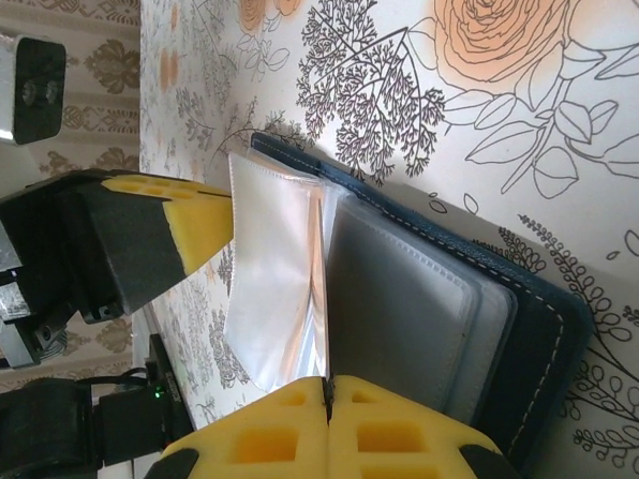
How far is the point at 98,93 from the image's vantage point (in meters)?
0.559

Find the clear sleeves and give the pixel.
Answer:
[277,271]

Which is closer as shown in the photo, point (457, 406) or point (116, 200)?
point (457, 406)

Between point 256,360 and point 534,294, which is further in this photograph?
point 256,360

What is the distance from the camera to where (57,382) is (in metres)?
0.365

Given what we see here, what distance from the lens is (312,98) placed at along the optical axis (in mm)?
158

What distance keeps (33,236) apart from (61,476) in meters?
0.269

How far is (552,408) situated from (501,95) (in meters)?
0.065

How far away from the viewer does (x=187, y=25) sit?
30.6 centimetres

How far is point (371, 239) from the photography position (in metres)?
0.123

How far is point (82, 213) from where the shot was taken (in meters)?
0.176

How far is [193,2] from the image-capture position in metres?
0.289

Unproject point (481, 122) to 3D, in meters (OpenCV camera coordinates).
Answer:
(0.037, -0.026, 0.094)

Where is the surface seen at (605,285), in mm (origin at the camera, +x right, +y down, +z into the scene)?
(51, 8, 74)

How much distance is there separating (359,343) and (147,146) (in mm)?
430

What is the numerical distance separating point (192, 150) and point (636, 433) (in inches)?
11.81

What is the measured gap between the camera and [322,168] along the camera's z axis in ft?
0.490

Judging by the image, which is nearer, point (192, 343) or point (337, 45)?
point (337, 45)
